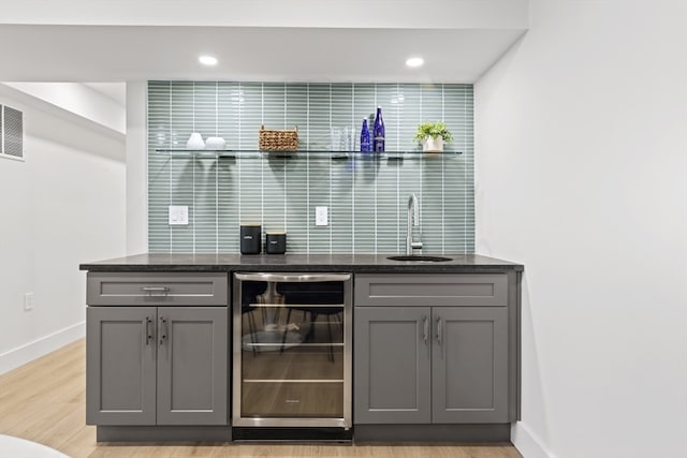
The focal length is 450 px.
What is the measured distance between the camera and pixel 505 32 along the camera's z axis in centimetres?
220

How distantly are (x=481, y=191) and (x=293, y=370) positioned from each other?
159 centimetres

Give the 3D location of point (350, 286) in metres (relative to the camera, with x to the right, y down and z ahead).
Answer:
(0.04, 0.30, 2.27)

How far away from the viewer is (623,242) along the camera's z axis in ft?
4.86

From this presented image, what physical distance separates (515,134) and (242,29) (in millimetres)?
1479

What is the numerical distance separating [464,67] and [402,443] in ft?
7.06

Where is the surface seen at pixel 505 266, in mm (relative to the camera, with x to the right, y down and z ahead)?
(821, 191, 2264)

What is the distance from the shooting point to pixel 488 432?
7.70 feet

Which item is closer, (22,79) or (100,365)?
(100,365)

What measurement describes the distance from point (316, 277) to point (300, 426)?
0.78 metres

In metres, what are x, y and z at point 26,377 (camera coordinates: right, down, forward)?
(-2.35, 1.10, 3.30)

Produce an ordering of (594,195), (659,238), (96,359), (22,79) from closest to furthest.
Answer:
(659,238)
(594,195)
(96,359)
(22,79)

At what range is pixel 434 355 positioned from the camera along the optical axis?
2268 millimetres

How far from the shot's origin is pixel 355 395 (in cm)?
227

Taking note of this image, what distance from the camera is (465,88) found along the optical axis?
297 centimetres

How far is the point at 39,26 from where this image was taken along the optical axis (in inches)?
83.0

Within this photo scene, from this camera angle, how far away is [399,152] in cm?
287

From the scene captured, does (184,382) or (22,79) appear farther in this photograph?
(22,79)

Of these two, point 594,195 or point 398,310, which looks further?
point 398,310

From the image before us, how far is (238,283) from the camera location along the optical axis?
2275mm

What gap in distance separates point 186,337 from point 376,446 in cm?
112

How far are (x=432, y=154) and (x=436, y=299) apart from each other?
1.07 m

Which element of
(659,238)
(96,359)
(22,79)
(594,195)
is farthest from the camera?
(22,79)
